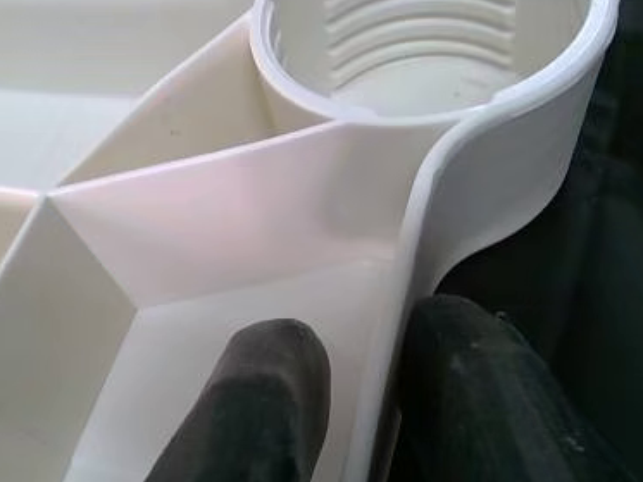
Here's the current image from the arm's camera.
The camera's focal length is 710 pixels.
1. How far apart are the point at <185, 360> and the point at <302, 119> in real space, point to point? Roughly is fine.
approx. 2 in
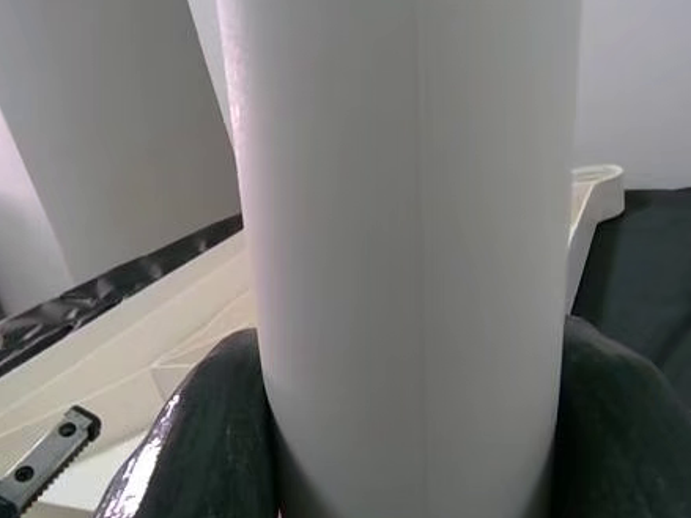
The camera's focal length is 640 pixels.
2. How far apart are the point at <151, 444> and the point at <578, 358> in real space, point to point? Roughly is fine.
approx. 2 in
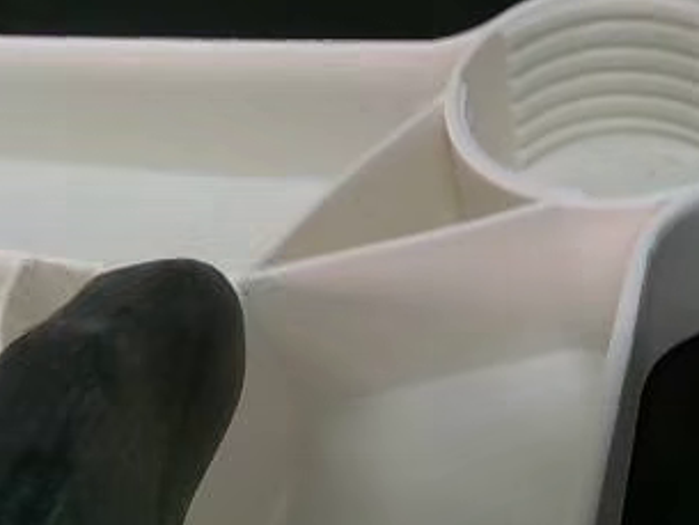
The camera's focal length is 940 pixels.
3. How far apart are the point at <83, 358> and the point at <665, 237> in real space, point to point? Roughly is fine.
approx. 3 in
